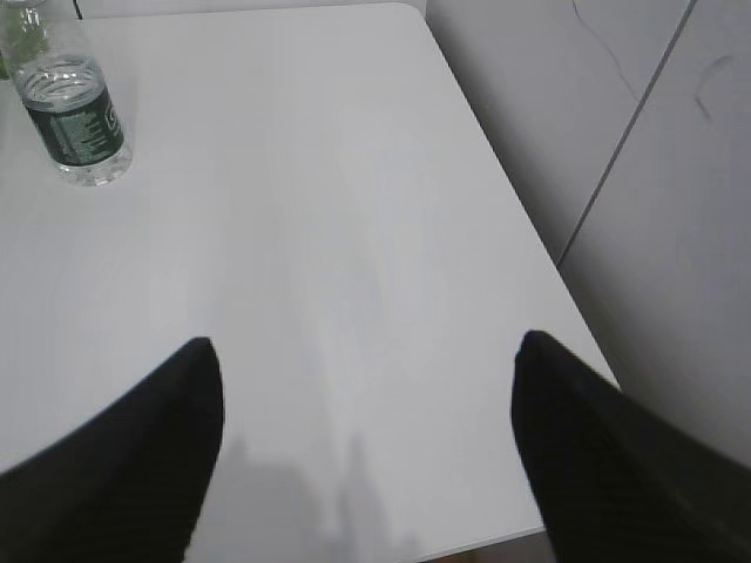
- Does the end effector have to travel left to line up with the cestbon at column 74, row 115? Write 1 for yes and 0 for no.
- 1
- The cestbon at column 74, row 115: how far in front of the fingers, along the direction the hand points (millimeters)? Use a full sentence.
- The cestbon at column 74, row 115 lies ahead of the gripper tips, along the gripper axis, by 321 millimeters.
